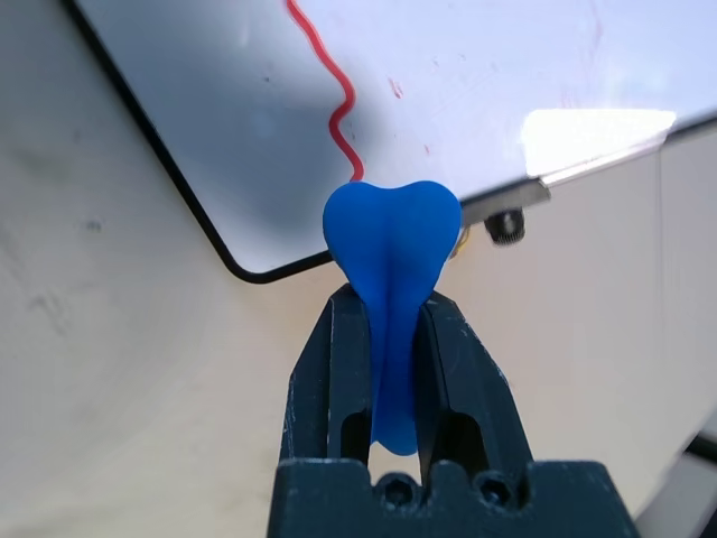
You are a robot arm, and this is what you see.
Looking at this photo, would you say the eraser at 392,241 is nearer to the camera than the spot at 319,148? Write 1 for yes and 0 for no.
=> 1
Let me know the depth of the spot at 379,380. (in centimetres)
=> 10.9 centimetres
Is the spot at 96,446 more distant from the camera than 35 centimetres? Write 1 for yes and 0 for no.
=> 0
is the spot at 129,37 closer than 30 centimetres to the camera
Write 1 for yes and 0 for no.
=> 1
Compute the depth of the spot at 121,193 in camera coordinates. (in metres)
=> 0.163 metres
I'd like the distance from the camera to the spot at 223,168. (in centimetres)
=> 16.8 centimetres
